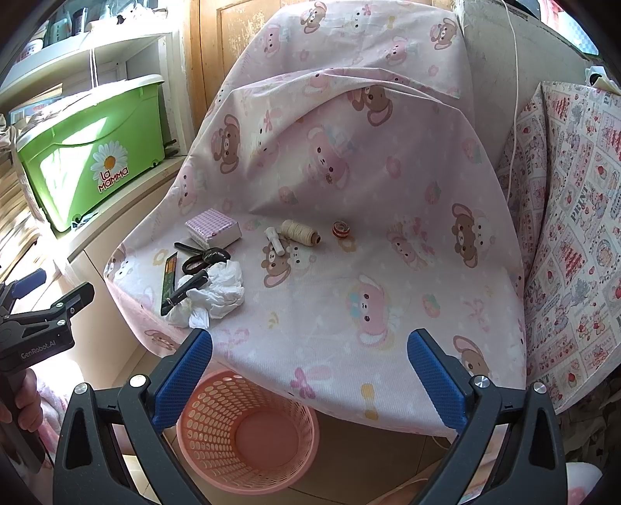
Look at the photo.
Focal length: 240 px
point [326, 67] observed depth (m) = 0.35
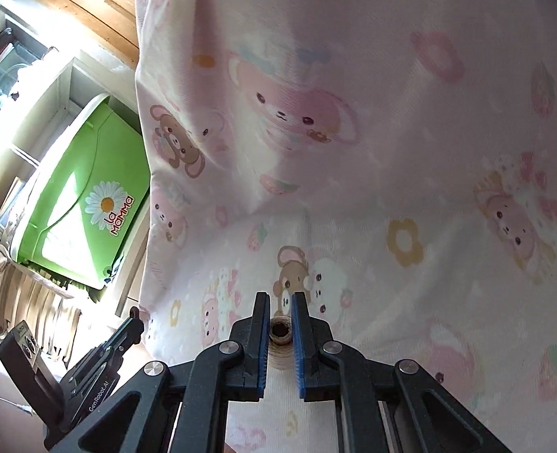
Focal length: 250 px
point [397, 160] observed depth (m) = 0.13
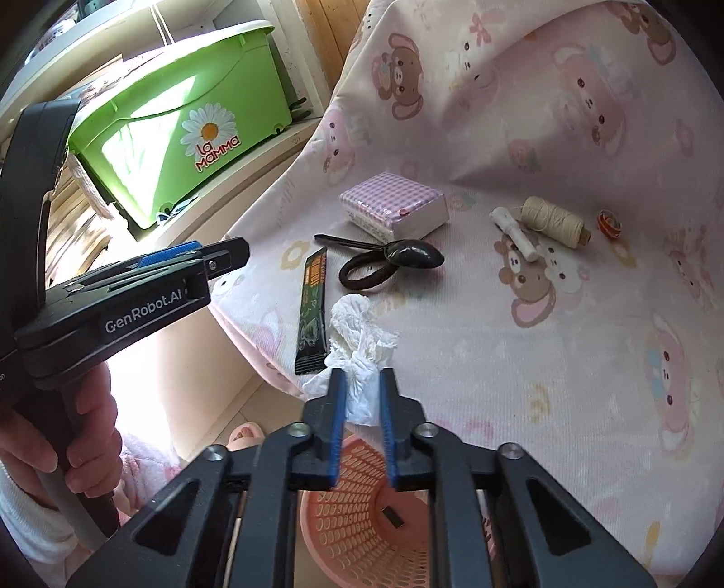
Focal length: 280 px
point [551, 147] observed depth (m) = 0.15
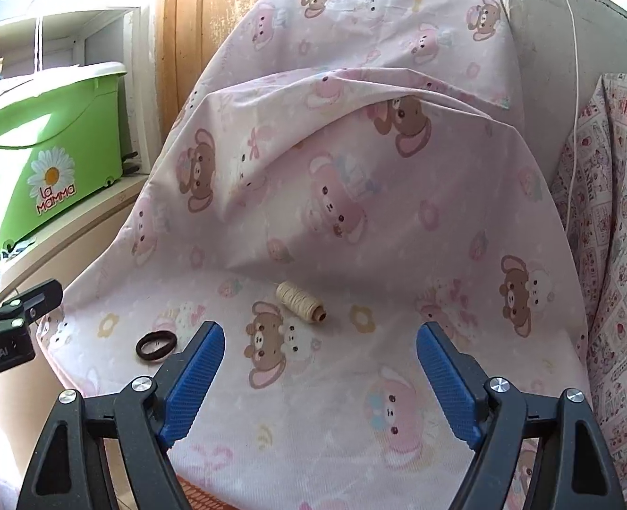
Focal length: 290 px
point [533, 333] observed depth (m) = 0.24
